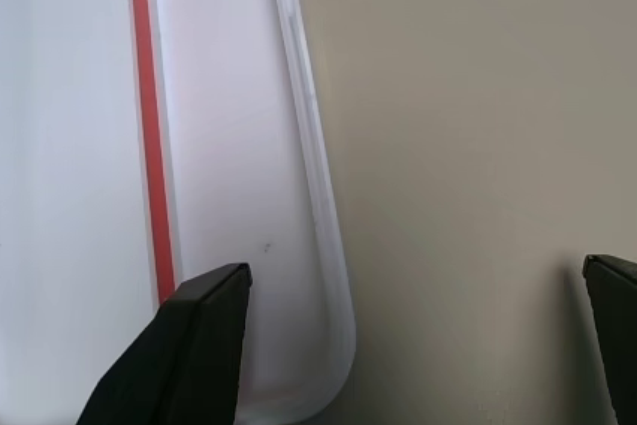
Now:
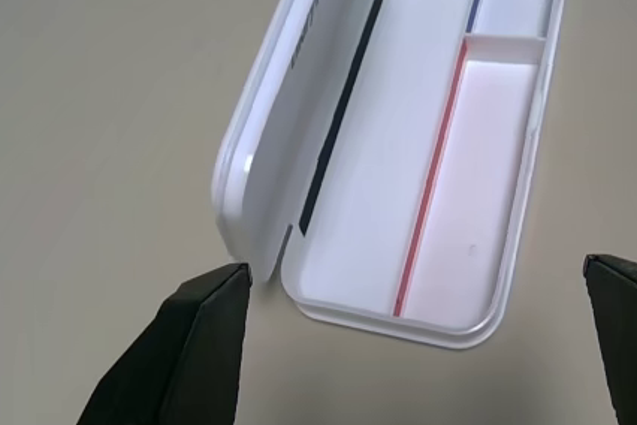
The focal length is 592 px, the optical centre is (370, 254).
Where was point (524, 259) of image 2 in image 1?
hidden
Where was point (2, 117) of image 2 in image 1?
out of view
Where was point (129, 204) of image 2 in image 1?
out of view
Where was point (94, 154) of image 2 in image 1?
out of view
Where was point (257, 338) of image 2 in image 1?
out of view
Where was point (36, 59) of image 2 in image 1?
out of view
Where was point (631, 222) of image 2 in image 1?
out of view
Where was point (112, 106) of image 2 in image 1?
out of view
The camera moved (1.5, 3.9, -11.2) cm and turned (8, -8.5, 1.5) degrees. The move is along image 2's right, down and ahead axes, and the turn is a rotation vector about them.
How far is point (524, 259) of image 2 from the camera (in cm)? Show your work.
In image 1: hidden, so can't triangulate
Estimated depth ≈ 22.9 cm
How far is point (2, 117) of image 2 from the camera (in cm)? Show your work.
In image 1: out of view, so can't triangulate
Estimated depth ≈ 29.1 cm
